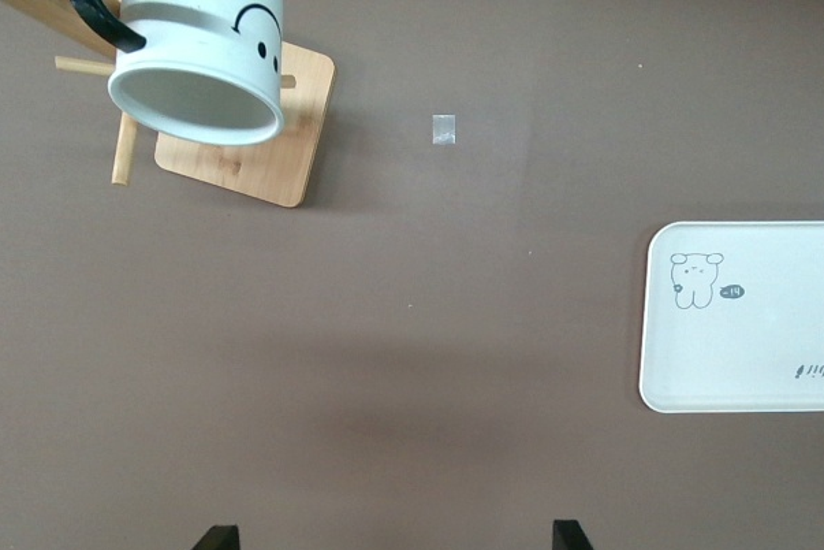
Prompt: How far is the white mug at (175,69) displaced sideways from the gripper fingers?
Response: left by 0.124 metres

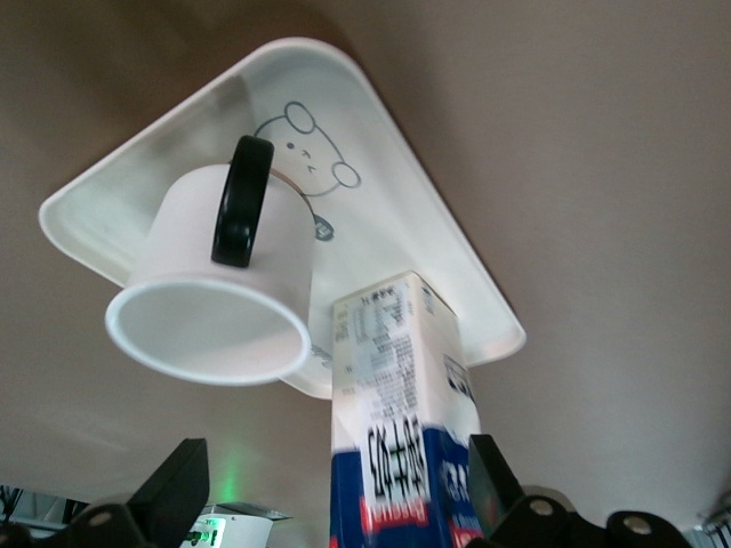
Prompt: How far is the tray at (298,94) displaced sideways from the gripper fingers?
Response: left by 0.023 metres

